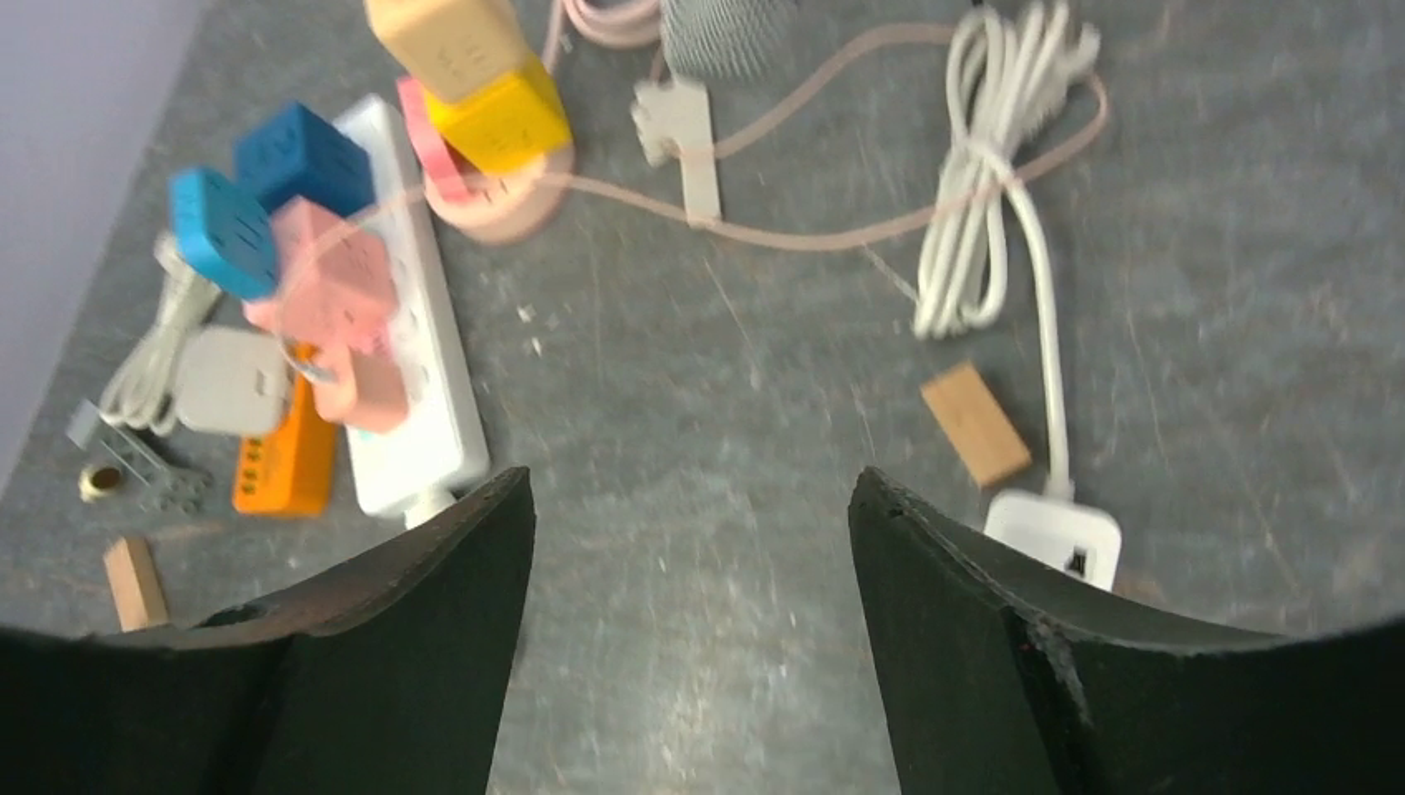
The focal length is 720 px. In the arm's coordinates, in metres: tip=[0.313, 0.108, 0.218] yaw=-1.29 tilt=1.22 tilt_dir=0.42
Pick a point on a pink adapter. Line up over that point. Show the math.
Pink adapter: at (499, 211)
Where the gripper would land: (861, 561)
Gap right in the image ≈ -0.201 m
Gap up in the image ≈ 0.217 m
Image right, in the arm's axes = (cos(yaw), sin(yaw)) = (cos(-1.29), sin(-1.29)) = (0.277, -0.961)
Image up, in the arm's axes = (-sin(yaw), cos(yaw)) = (0.961, 0.277)
Move = gap right × image right + gap up × image up = -0.201 × (0.277, -0.961) + 0.217 × (0.961, 0.277) = (0.153, 0.253) m
Target = tip + move = (0.313, 0.108) + (0.153, 0.253) = (0.466, 0.361) m
Length of the move = √(0.153² + 0.253²) = 0.296 m
Lined up to begin with (within 0.02 m)? 0.296 ≥ 0.02, so no
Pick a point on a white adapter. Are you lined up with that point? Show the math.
White adapter: at (1066, 534)
Where the gripper would land: (861, 561)
Gap right in the image ≈ 0.086 m
Gap up in the image ≈ 0.004 m
Image right, in the arm's axes = (cos(yaw), sin(yaw)) = (cos(-1.29), sin(-1.29)) = (0.277, -0.961)
Image up, in the arm's axes = (-sin(yaw), cos(yaw)) = (0.961, 0.277)
Move = gap right × image right + gap up × image up = 0.086 × (0.277, -0.961) + 0.004 × (0.961, 0.277) = (0.028, -0.082) m
Target = tip + move = (0.313, 0.108) + (0.028, -0.082) = (0.341, 0.026) m
Length of the move = √(0.028² + (-0.082)²) = 0.087 m
Lined up (within 0.02 m)? 0.087 ≥ 0.02, so no
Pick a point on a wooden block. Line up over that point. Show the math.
Wooden block: at (993, 451)
Where the gripper would land: (861, 561)
Gap right in the image ≈ 0.063 m
Gap up in the image ≈ 0.041 m
Image right, in the arm's axes = (cos(yaw), sin(yaw)) = (cos(-1.29), sin(-1.29)) = (0.277, -0.961)
Image up, in the arm's axes = (-sin(yaw), cos(yaw)) = (0.961, 0.277)
Move = gap right × image right + gap up × image up = 0.063 × (0.277, -0.961) + 0.041 × (0.961, 0.277) = (0.057, -0.049) m
Target = tip + move = (0.313, 0.108) + (0.057, -0.049) = (0.370, 0.059) m
Length of the move = √(0.057² + (-0.049)²) = 0.075 m
Lined up to begin with (within 0.02 m)? 0.075 ≥ 0.02, so no
